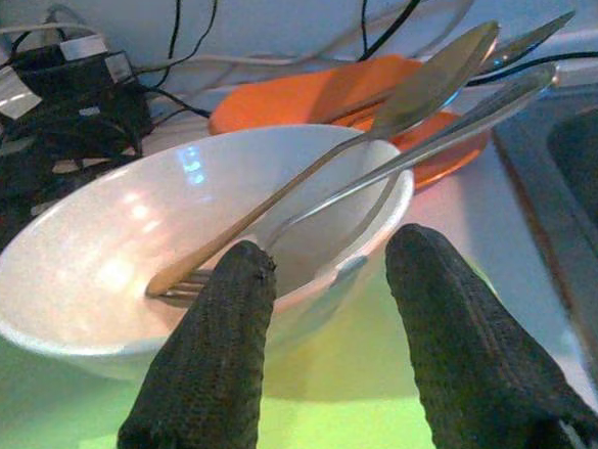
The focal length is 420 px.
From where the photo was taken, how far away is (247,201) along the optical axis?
0.732ft

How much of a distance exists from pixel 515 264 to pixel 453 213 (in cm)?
6.0

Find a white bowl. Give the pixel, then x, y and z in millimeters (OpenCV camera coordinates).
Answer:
(124,253), at (-87, 14, 203)

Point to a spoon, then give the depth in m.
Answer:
(379,125), 0.175 m

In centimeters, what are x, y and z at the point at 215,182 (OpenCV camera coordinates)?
(-4.6, -2.3, 22.6)

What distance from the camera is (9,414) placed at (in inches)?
7.02

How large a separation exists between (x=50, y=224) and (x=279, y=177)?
0.109m

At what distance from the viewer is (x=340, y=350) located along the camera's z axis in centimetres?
17.8

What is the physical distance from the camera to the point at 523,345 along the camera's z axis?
0.061 m

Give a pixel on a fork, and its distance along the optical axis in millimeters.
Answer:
(379, 173), 147 millimeters

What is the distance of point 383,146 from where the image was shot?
0.169 m

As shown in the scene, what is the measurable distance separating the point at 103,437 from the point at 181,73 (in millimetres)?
464

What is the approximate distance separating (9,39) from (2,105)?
138 millimetres

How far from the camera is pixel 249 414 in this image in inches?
2.58

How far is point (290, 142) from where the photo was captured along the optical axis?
212 mm

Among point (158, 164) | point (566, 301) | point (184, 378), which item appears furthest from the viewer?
point (158, 164)

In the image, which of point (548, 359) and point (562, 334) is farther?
point (562, 334)

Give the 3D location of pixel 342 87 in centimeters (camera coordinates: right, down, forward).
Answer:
(4.1, -12.6, 38.2)

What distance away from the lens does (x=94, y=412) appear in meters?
0.174

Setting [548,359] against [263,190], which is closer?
[548,359]
